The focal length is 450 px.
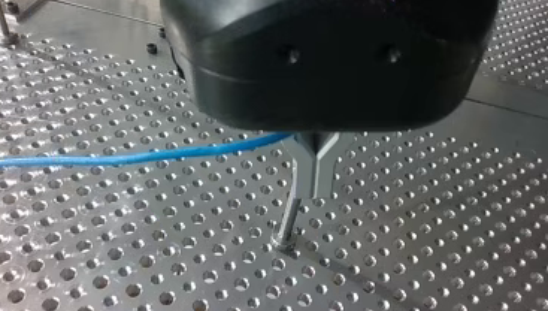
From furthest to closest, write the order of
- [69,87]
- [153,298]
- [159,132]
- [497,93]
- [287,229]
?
[497,93] → [69,87] → [159,132] → [287,229] → [153,298]

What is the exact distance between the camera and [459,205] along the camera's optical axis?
0.36m

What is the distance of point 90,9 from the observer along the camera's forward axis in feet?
1.54

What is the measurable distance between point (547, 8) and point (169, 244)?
63.4cm

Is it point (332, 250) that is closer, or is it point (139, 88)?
point (332, 250)

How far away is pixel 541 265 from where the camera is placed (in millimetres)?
326

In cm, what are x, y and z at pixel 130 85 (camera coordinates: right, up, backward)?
(-12.4, 6.0, -39.7)

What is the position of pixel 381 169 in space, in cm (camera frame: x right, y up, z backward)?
(8.8, -1.2, -37.2)

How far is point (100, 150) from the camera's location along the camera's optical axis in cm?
34.1

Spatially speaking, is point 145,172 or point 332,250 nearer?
point 332,250

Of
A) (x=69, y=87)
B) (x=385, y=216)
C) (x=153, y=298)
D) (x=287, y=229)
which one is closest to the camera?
(x=153, y=298)

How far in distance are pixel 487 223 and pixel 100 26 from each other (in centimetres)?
39.3

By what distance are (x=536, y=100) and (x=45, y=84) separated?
1.556 feet

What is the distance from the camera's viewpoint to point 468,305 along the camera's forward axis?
0.29m

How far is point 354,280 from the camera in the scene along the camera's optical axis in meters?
0.30

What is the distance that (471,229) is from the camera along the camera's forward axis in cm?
34.0

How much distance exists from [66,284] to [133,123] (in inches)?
5.58

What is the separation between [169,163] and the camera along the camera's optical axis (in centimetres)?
34.1

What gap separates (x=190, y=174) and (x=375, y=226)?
0.469 feet

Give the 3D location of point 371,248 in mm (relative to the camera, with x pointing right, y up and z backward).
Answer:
(67, -65, -314)

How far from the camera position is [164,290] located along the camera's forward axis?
0.27m

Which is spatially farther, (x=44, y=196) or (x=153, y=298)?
(x=44, y=196)

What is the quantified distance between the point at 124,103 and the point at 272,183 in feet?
0.47
